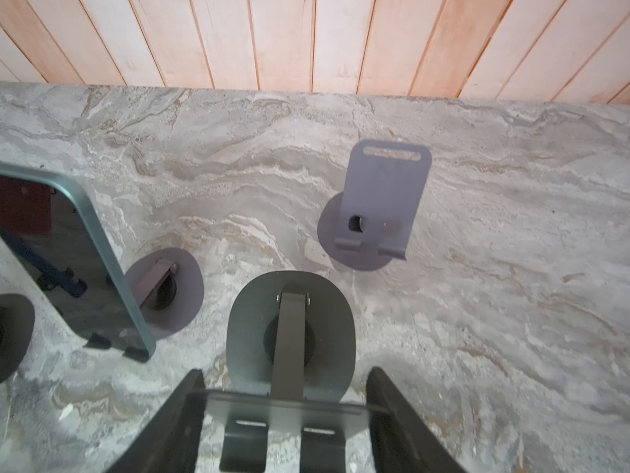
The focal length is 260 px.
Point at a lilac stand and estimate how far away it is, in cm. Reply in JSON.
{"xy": [386, 192], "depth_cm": 20.4}
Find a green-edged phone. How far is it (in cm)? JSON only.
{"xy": [59, 253], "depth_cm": 14.9}
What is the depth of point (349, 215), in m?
0.21
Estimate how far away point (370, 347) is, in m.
0.23
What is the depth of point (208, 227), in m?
0.29
